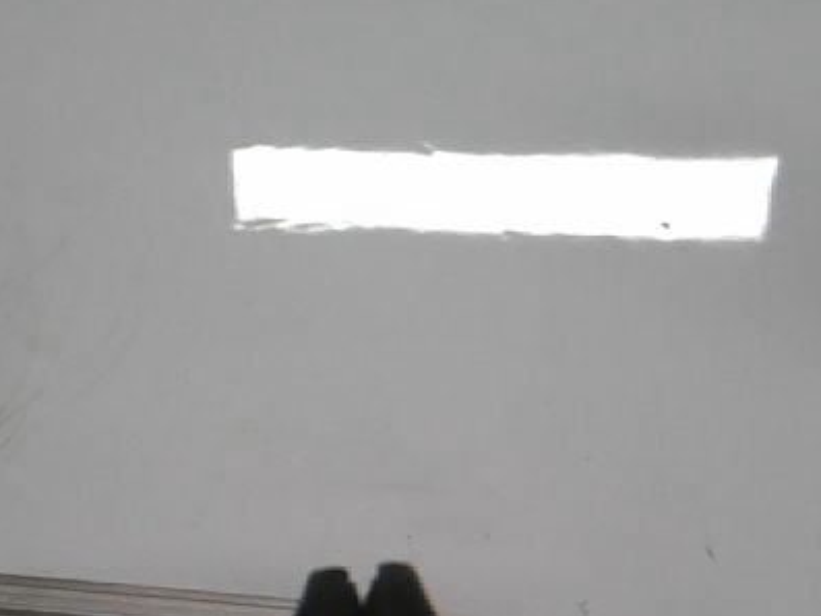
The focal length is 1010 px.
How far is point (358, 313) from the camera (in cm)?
30.1
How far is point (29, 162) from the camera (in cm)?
32.1
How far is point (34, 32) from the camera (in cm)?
33.5
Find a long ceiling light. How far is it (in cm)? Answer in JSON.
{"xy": [503, 193], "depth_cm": 31.0}
